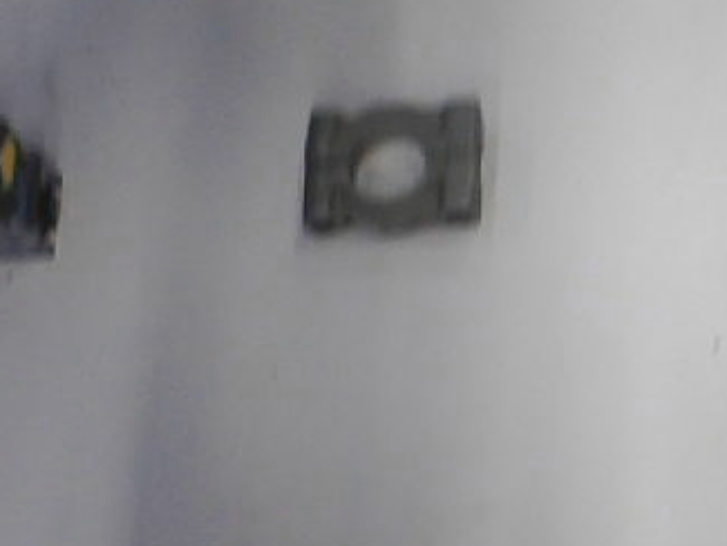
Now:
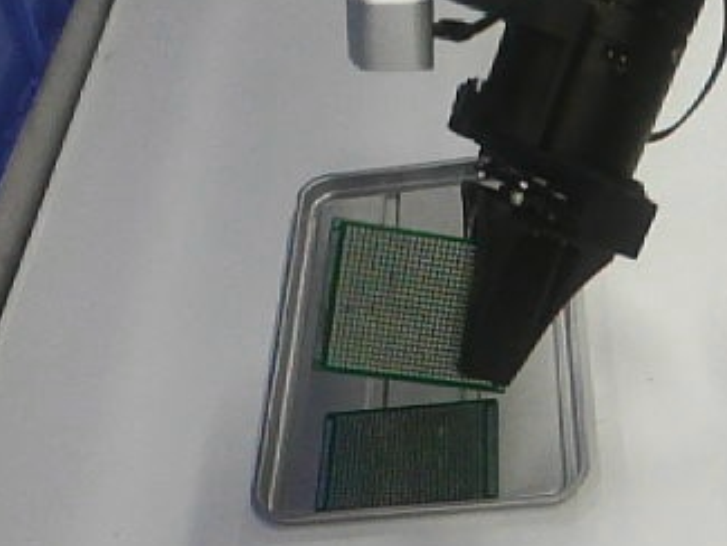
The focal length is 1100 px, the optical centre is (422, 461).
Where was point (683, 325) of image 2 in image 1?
out of view
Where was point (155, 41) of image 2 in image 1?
out of view
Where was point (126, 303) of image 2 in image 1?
out of view
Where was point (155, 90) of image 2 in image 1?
out of view
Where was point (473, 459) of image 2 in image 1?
out of view
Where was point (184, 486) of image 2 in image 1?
out of view
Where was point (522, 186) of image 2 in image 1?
out of view
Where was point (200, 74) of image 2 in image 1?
out of view
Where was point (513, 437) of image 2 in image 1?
out of view
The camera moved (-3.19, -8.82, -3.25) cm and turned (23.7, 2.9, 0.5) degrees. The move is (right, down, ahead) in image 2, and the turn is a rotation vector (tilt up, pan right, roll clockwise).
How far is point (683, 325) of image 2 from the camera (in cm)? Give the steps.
Match in image 1: out of view, so can't triangulate
Depth by eye ~ 50.5 cm
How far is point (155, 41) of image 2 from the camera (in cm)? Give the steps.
Match in image 1: out of view, so can't triangulate
Depth by eye ~ 71.2 cm
